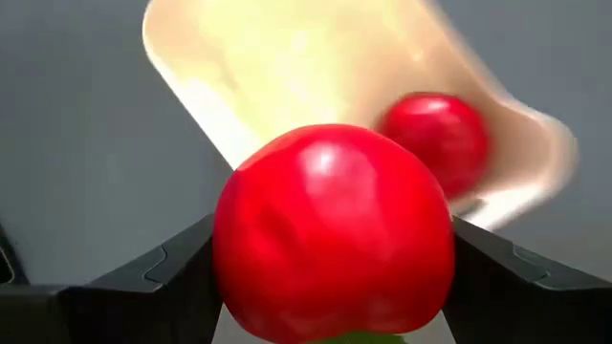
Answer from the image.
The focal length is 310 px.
Between the spot at column 185, row 114 and the spot at column 508, row 292, the one closer to the camera is the spot at column 508, row 292.
Between the spot at column 137, row 254 and the spot at column 240, row 298, the one closer to the camera is the spot at column 240, row 298.
Between the spot at column 517, row 81 and the spot at column 99, row 99, the one closer to the camera is the spot at column 517, row 81.
